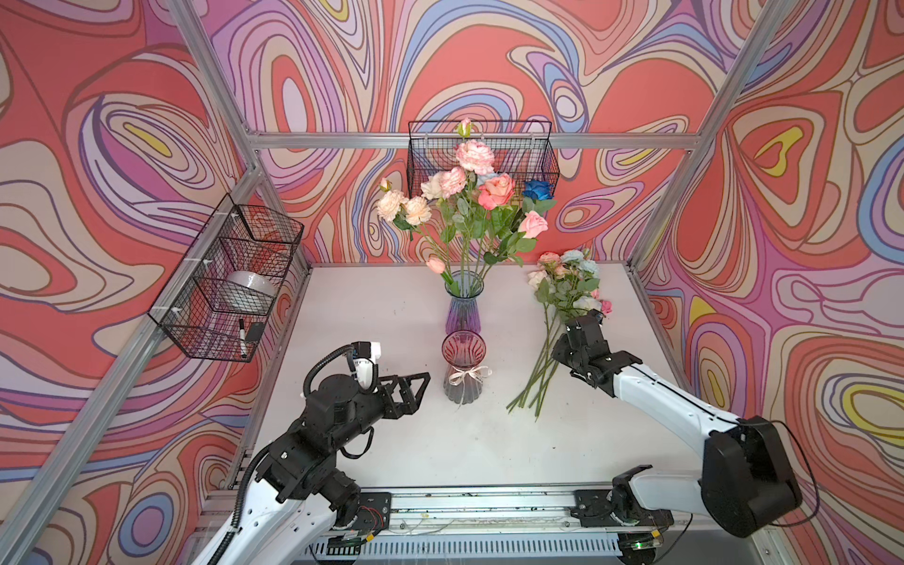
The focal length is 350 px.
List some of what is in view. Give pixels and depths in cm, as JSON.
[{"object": "large pink rose stem", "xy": [494, 197], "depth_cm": 73.5}, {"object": "blue rose stem", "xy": [537, 196], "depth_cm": 79.4}, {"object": "pink peony spray stem", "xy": [472, 157], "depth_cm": 66.0}]
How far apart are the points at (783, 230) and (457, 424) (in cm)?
82.8
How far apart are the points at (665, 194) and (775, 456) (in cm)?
86.4
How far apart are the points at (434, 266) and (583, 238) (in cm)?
65.1
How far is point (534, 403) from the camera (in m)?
0.904
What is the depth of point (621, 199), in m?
1.102
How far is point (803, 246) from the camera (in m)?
0.670
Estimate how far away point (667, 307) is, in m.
1.104
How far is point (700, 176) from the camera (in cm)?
96.3
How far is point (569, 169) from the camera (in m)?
1.018
